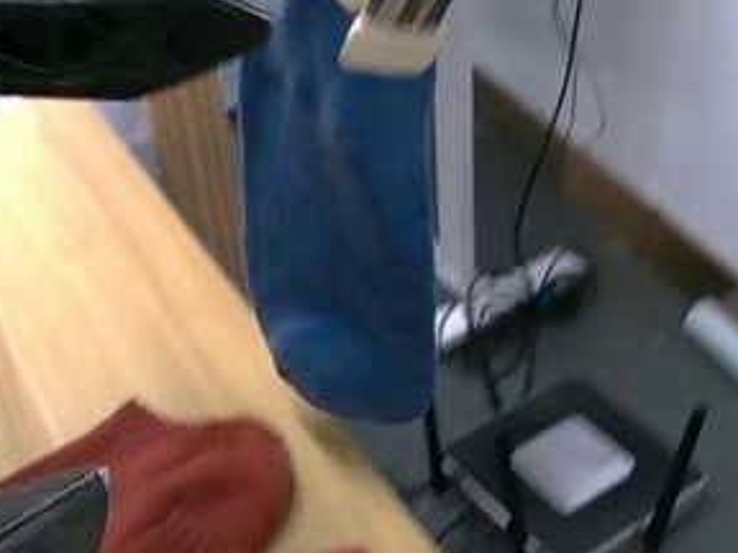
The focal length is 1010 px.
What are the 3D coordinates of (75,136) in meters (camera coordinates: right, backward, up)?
(-0.178, -0.620, 0.084)

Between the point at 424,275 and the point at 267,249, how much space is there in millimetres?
56

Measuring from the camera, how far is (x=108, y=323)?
1.529 feet

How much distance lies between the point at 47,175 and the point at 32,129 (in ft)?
0.189

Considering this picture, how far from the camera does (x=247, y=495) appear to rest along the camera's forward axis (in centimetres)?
35.4

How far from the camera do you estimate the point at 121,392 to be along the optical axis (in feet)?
1.385

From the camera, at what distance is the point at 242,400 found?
40.9 cm

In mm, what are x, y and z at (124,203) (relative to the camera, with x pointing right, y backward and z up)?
(-132, -549, 39)

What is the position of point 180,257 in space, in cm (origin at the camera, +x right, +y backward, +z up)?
(-9.3, -50.0, 0.9)

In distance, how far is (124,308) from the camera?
473mm

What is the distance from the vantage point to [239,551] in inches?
13.19

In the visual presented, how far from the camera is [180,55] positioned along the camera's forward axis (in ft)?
0.617

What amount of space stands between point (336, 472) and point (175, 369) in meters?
0.095

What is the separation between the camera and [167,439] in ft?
1.259

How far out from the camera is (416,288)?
0.354 meters
